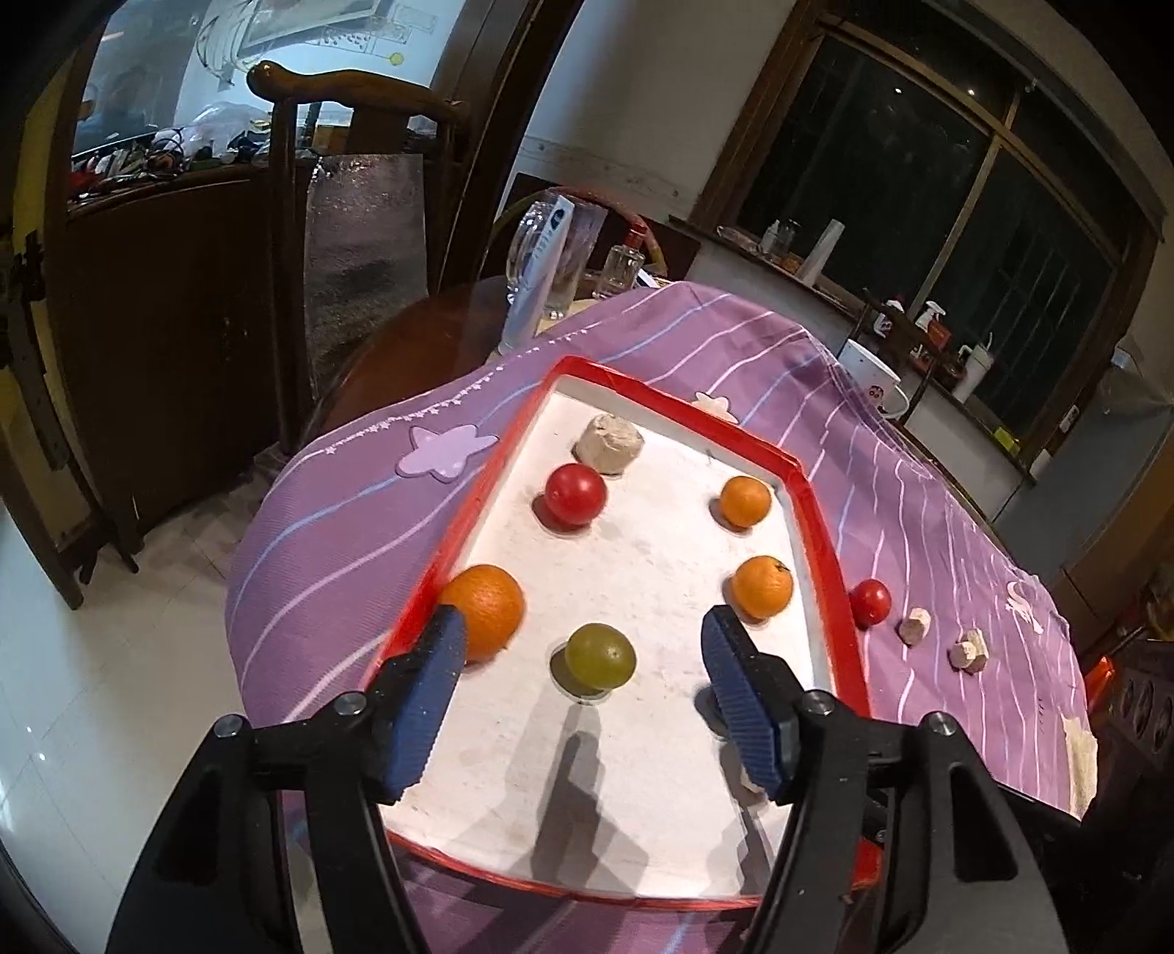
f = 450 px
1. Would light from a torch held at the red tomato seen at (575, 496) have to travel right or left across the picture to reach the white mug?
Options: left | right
right
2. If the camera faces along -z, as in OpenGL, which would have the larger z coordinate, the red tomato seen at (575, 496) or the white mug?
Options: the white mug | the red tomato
the red tomato
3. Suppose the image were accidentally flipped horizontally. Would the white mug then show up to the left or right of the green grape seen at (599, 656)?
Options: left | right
left
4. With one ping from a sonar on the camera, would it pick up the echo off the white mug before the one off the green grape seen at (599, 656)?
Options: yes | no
no
